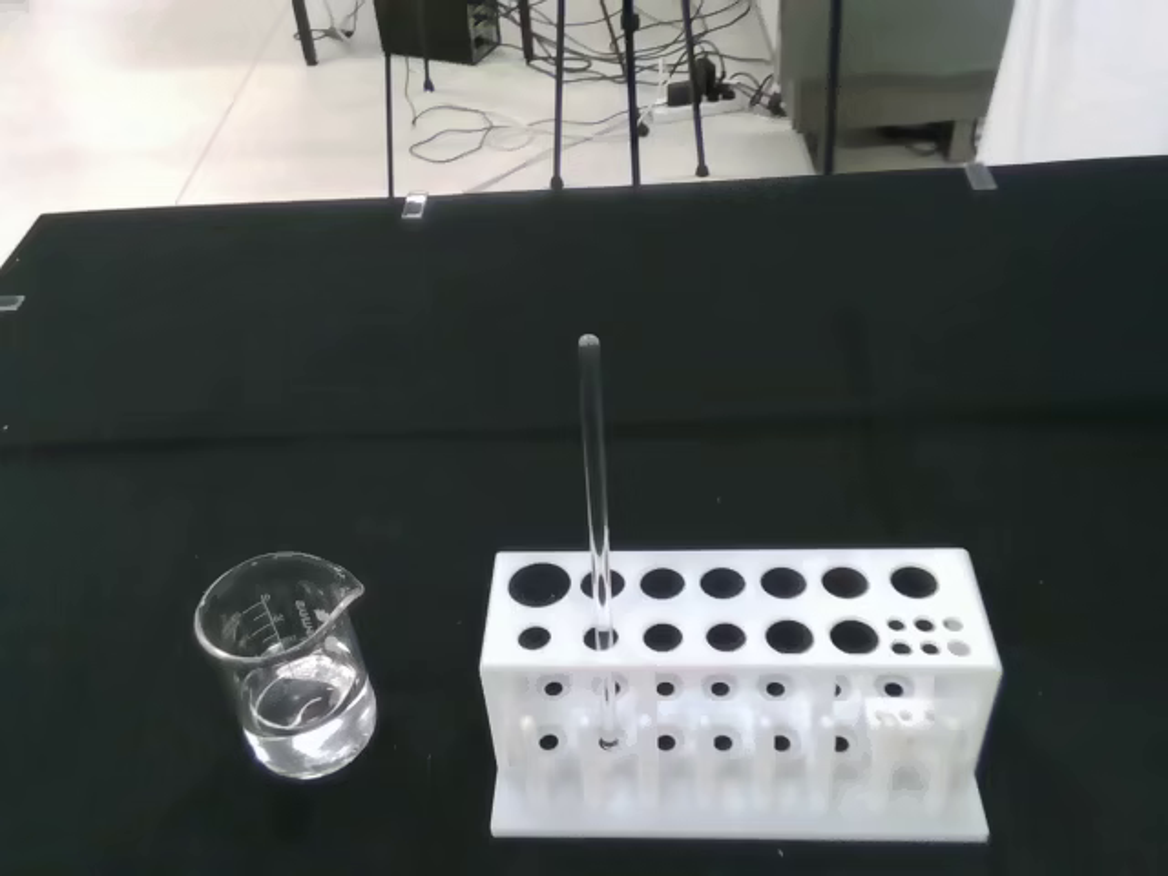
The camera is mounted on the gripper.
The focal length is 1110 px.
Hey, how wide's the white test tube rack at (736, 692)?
13.3 cm.
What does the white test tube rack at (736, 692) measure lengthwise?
22.5 cm.
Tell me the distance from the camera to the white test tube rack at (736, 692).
50.2 cm.
